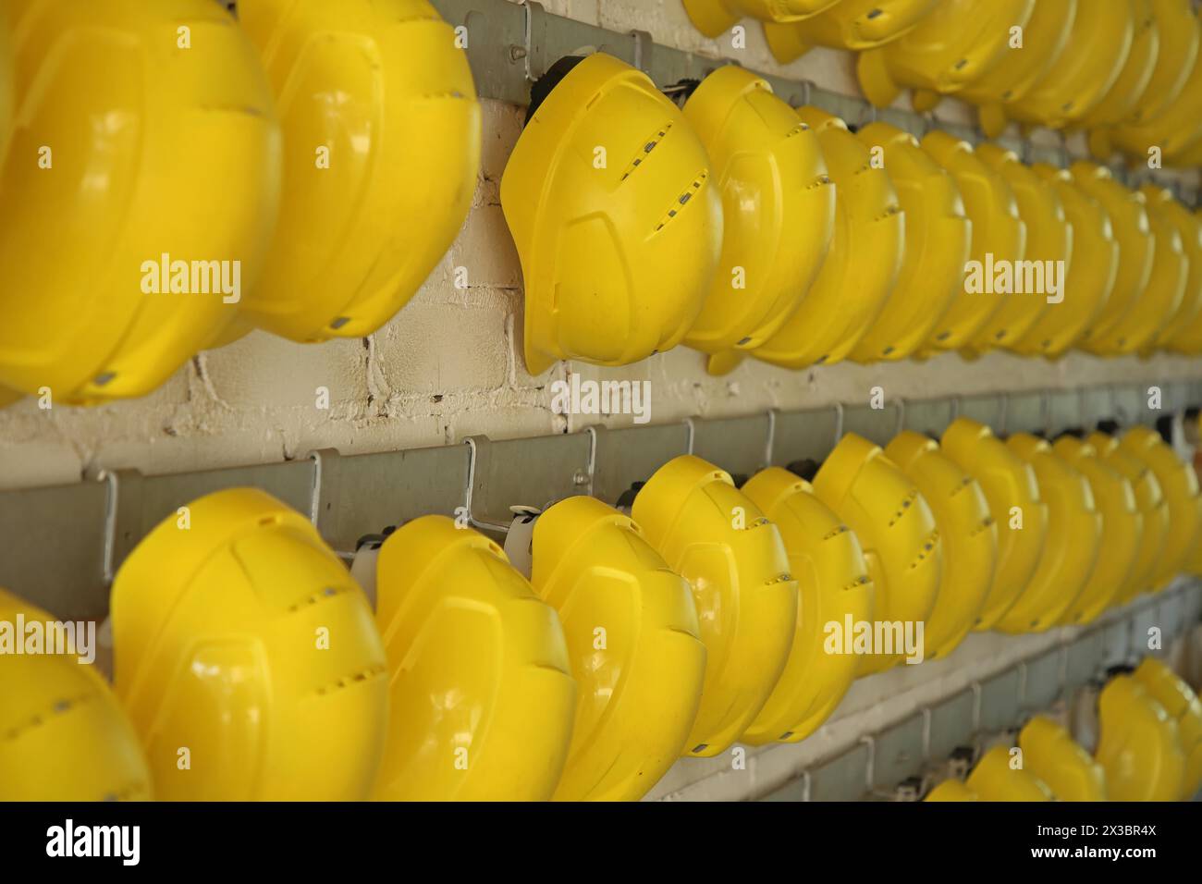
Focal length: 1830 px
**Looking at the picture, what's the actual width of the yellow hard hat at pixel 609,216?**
0.19 metres

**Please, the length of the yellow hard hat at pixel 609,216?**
Roughly 0.27 metres.

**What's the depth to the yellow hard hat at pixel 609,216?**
It's 1.58 metres away.

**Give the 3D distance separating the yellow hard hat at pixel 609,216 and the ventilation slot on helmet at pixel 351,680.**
0.51 metres or so.

